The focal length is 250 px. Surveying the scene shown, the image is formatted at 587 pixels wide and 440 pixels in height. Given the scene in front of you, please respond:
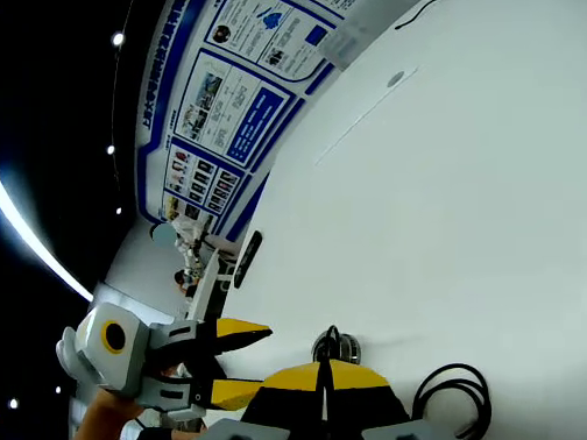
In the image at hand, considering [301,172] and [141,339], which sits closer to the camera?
[141,339]

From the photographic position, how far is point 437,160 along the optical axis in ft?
0.596

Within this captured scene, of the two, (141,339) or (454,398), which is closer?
(454,398)

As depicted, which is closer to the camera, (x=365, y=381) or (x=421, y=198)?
(x=365, y=381)

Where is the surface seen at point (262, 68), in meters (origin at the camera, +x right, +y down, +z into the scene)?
(-0.310, -1.343, 1.875)

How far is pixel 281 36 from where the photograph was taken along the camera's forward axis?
162.1 centimetres

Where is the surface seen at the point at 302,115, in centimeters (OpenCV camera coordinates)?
(6.0, -100.0, 221.8)

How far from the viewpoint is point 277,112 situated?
2.223 meters

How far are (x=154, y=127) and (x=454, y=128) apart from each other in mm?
3142

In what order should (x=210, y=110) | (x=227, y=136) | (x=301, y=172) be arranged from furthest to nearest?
(x=227, y=136), (x=210, y=110), (x=301, y=172)

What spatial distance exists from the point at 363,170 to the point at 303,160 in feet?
1.133

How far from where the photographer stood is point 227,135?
2.489 metres

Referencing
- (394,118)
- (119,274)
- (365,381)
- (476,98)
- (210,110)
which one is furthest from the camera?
(119,274)

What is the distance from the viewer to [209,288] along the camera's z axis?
6.318 feet

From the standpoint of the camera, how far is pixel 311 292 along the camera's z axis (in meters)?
0.272

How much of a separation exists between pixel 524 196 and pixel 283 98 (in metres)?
2.307

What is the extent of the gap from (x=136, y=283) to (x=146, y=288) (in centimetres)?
20.0

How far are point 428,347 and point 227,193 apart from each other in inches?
127.10

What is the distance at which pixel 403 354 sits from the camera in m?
0.125

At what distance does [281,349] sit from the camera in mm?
270

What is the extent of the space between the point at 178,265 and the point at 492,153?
449.0 centimetres

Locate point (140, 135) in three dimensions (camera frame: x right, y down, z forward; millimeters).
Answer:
(-1996, -1127, 2617)

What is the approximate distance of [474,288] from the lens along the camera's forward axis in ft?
0.343
